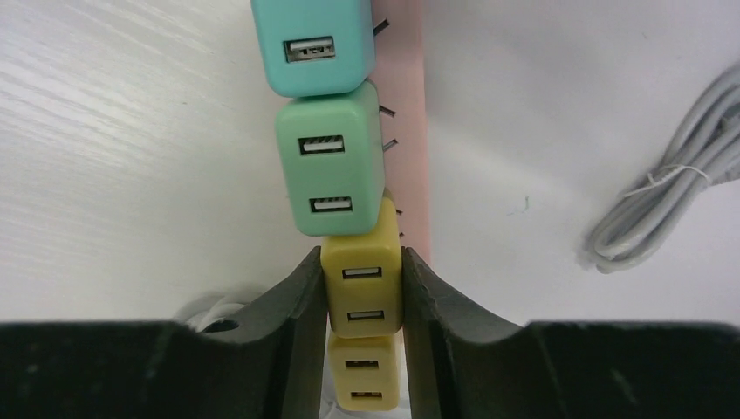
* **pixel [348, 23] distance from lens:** 8.9 cm
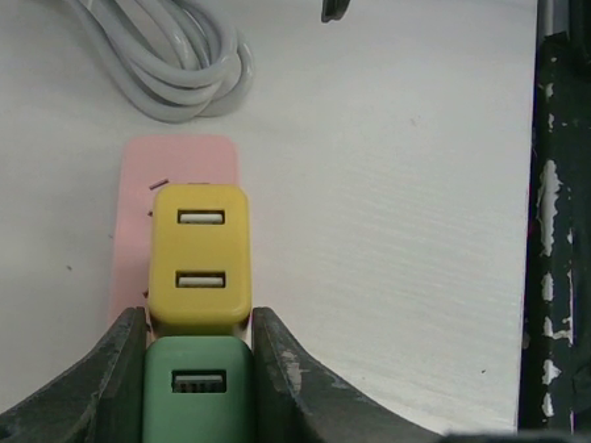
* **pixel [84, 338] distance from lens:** 19.9 cm
